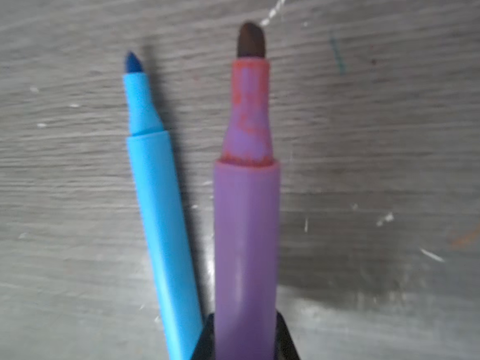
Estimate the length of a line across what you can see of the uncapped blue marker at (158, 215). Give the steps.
Actual size ≈ 1.5 cm
Endpoints: (141, 219), (183, 211)
Size in pixels = √((183 - 141)² + (219 - 211)²) = 43 px
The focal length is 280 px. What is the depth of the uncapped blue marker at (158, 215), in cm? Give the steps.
Distance = focal length · actual size / size in pixels = 280 · 1.5 / 43 = 9.8 cm
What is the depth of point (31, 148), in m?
0.123
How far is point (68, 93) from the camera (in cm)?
11.2
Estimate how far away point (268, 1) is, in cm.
8.6
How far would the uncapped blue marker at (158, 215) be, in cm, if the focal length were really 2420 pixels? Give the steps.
Distance = focal length · actual size / size in pixels = 2420 · 1.5 / 43 = 84.4 cm
